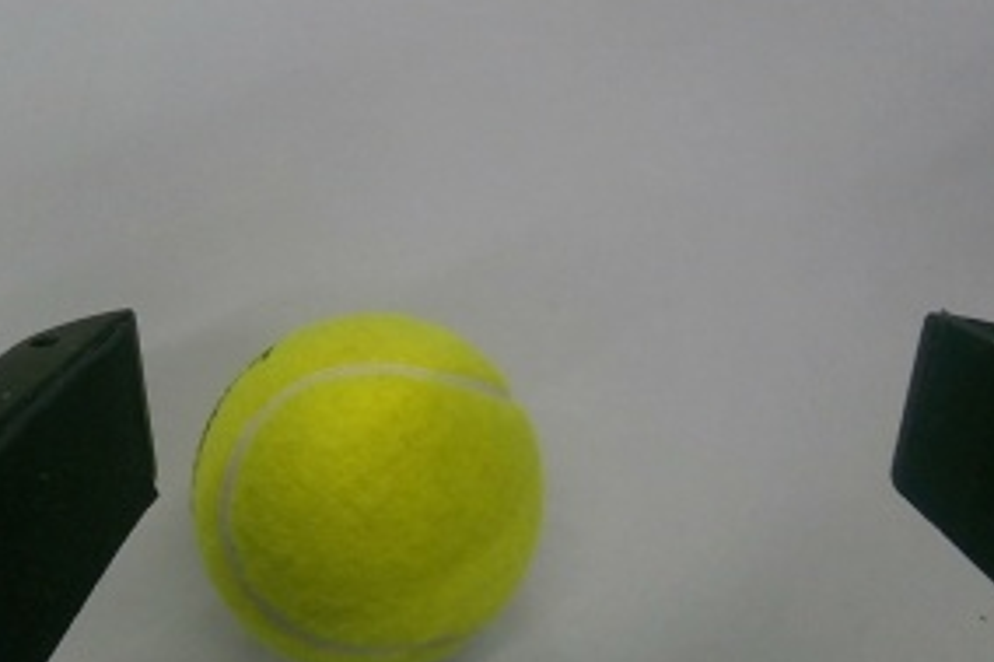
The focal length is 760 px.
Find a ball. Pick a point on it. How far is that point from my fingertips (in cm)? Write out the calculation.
Where the fingertips would meet: at (509, 339), depth ≈ 11.2 cm
Ball: at (372, 492), depth ≈ 11.8 cm
Forward = object depth - fingertip depth = 11.8 - 11.2 = 0.6 cm
Right of the fingertips ≈ -2.1 cm
Down from the fingertips ≈ 2.4 cm
Total distance = √(forward² + right² + down²) = √(0.6² + (-2.1)² + 2.4²) = 3.2 cm
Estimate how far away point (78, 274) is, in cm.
19.3
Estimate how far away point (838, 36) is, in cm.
30.2
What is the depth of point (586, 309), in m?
0.22
